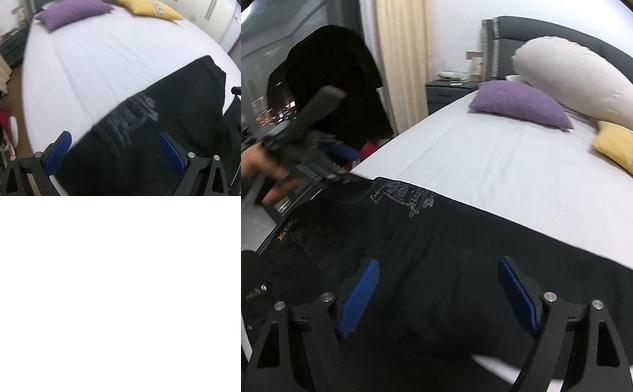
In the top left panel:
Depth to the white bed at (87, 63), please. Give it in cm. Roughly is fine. about 27 centimetres
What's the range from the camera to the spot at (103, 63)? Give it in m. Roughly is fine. about 0.28 metres
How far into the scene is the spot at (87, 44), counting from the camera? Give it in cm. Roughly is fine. about 32 centimetres
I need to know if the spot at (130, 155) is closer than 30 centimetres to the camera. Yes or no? yes
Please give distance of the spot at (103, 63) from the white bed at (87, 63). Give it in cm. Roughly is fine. about 4 centimetres
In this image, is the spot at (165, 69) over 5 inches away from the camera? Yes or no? yes
